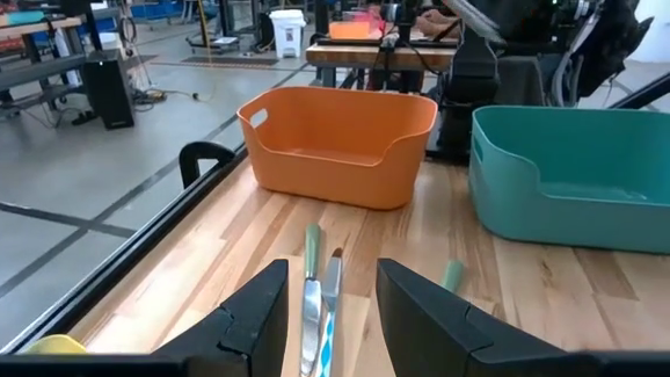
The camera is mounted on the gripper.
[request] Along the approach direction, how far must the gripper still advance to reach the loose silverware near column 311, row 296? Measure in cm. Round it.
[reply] Approximately 25 cm.
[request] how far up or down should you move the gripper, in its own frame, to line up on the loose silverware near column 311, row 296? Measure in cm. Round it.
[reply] 17 cm down.
